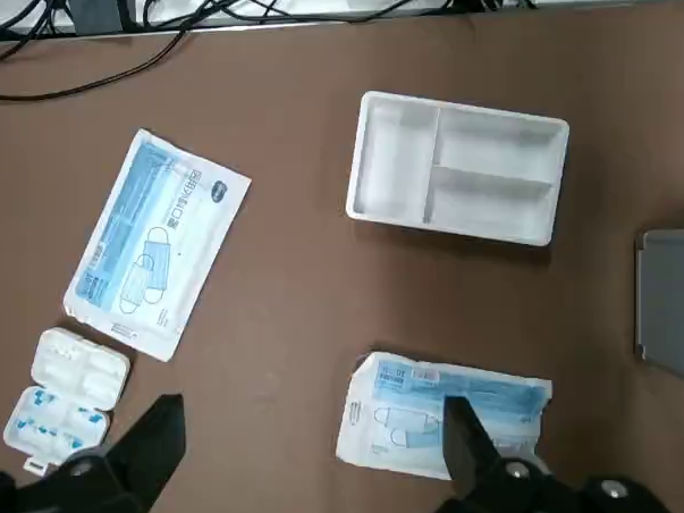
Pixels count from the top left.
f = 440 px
### What's the distance between the surface at 319,369 and the kit @ 457,168? Answer in centimetres. Don't use digits.
twenty-nine centimetres

### What's the distance between the surface at 260,464 and the surface at 683,123? Answer in centimetres. Don't use digits.
sixty-six centimetres

### What's the distance between the surface at 474,237 and the surface at 531,103? Answer in centimetres. Don't use digits.
seventeen centimetres

### What's the distance between the surface at 588,18 and the surface at 543,405? Answer in centimetres. Don't use digits.
forty-seven centimetres

### What's the depth of the surface at 319,369 in this frame? Answer in centimetres. Don't use digits.
fifty-four centimetres

### What distance separates the kit @ 457,168 from the camera? Answer in centimetres. Don't use digits.
fifty-two centimetres

